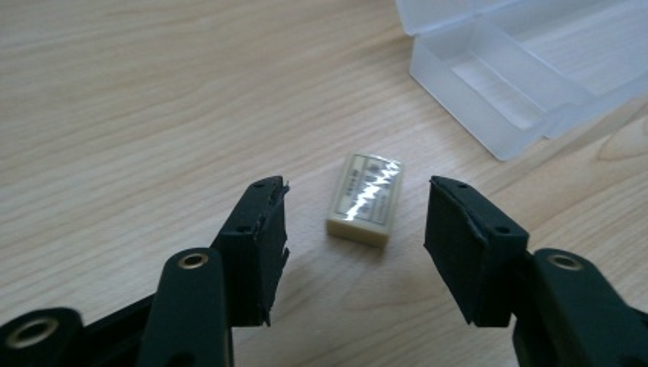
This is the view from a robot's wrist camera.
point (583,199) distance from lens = 132 mm
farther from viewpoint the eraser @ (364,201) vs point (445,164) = point (445,164)
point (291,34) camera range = 195 mm
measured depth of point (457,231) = 79 mm
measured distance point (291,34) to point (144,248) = 142 mm
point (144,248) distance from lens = 122 mm
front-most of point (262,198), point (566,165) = point (262,198)
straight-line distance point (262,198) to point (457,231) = 49 mm
